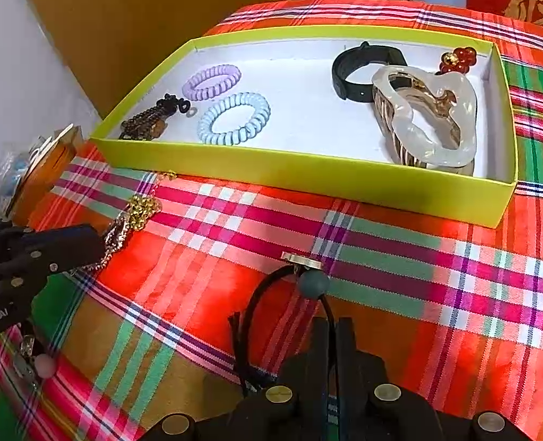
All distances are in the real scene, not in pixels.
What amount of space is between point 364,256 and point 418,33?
0.601 feet

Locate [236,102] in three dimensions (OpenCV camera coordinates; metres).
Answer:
(-0.029, -0.090, 0.243)

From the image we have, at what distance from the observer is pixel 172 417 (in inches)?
2.71

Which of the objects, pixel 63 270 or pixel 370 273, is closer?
pixel 370 273

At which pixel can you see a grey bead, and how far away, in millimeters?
[313,285], 133 millimeters

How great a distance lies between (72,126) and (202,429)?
97.0 centimetres

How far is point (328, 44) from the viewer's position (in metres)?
0.247

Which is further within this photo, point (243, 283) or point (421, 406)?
point (243, 283)

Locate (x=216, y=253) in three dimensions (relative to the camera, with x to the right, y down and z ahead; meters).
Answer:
(-0.029, 0.017, 0.172)

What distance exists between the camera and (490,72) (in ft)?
0.615

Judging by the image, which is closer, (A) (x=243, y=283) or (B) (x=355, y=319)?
(B) (x=355, y=319)

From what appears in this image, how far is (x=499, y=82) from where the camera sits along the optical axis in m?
0.161

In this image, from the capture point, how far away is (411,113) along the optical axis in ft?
0.468

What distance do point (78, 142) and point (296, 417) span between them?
3.304 feet

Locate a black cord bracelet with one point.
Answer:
(271, 309)

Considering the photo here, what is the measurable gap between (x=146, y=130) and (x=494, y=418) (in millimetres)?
273

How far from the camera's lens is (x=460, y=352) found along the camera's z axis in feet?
0.359

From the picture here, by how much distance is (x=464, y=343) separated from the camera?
111 mm

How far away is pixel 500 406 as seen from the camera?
0.298 feet
